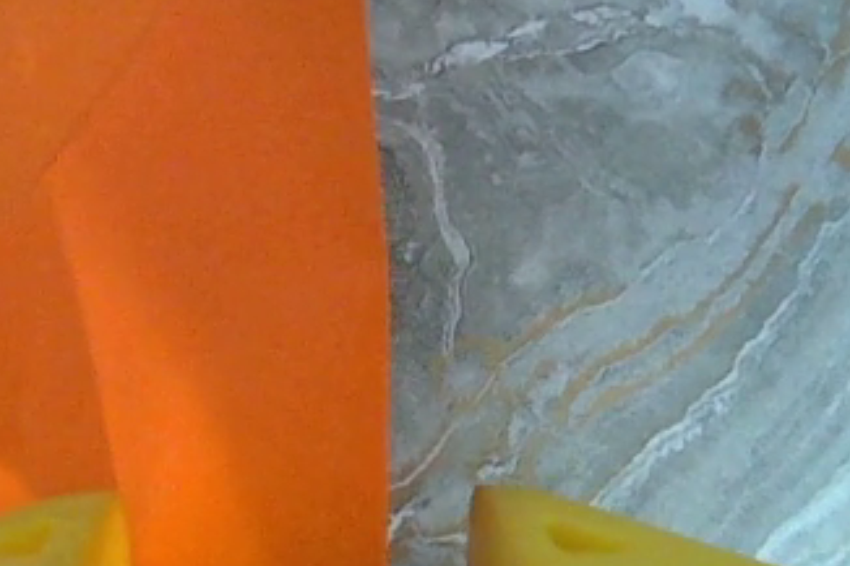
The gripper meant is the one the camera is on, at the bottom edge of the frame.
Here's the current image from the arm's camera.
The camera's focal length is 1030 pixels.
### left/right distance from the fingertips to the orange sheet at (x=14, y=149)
The lateral move that lines the hand up with the orange sheet at (x=14, y=149) is 36 mm left.

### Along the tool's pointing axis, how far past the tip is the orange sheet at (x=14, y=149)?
Depth-wise, along the approach, the orange sheet at (x=14, y=149) lies in front of the fingers by 50 mm.

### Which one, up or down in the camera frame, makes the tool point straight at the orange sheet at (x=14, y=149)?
In the camera picture, the vertical way to aim at the orange sheet at (x=14, y=149) is up.

